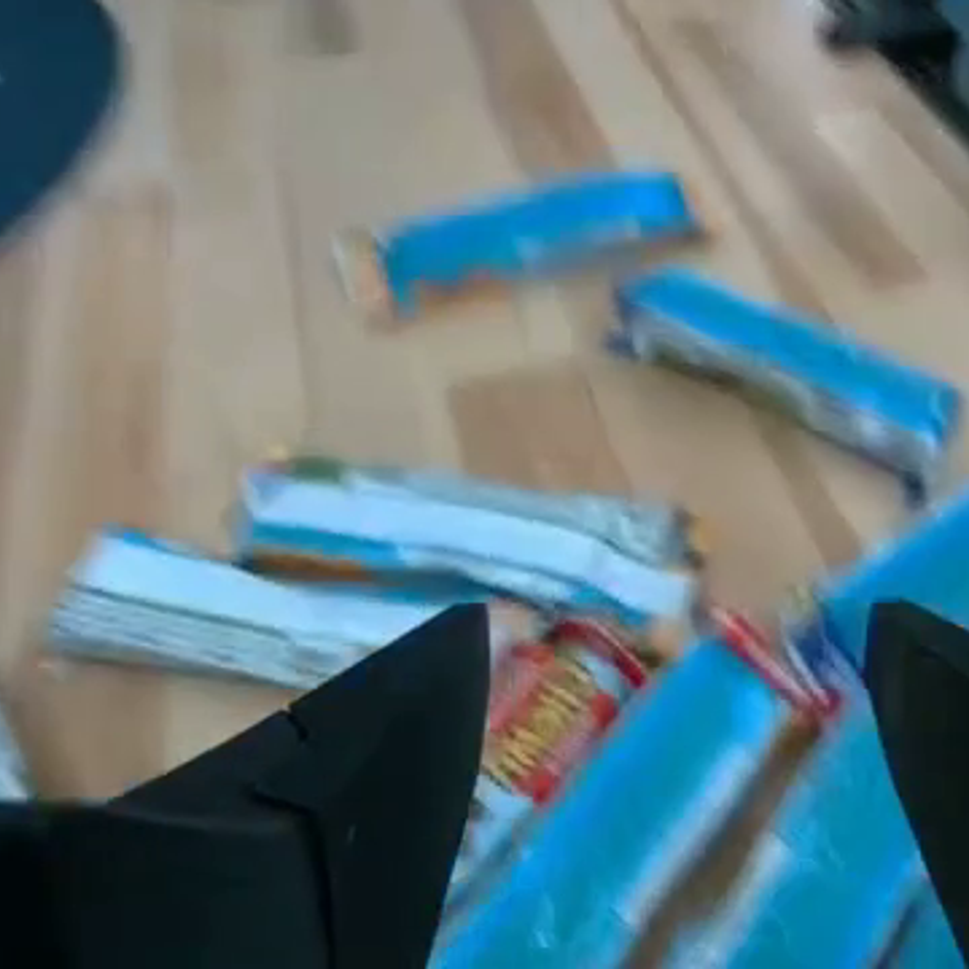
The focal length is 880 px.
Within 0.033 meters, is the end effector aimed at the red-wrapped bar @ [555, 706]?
no

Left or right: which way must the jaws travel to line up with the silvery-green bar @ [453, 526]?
left

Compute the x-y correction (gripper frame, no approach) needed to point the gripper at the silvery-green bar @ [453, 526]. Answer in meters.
left by 0.050, then down by 0.031

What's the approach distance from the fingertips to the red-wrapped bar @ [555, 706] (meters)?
0.078

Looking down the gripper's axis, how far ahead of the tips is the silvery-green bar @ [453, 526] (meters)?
0.117

